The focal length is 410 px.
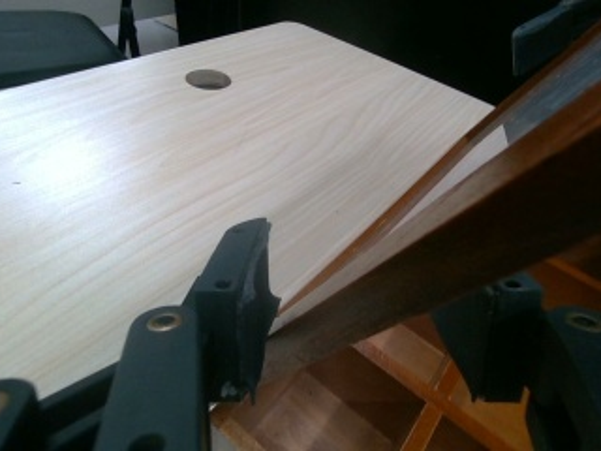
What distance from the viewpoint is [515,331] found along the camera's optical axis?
7.1 centimetres

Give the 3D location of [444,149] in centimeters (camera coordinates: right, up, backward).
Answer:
(14.9, 7.9, -42.0)

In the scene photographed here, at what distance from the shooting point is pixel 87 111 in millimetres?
373

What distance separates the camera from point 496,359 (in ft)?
0.24

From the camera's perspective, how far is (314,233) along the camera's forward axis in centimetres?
30.2

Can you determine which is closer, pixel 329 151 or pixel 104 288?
pixel 104 288

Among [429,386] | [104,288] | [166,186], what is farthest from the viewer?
[166,186]

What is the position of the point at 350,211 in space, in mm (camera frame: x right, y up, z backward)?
(40, 11, -327)

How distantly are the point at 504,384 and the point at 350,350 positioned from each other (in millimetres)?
116

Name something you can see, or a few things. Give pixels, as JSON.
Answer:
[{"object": "brown rail", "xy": [521, 188]}]

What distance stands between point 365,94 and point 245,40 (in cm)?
19.0

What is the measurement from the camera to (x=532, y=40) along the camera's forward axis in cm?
22.9

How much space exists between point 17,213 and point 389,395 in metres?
0.26

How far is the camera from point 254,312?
0.08 meters

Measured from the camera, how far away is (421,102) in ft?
1.62

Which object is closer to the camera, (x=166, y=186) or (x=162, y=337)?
(x=162, y=337)

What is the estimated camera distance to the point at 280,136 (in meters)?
0.39

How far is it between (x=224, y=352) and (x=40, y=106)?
1.276 ft
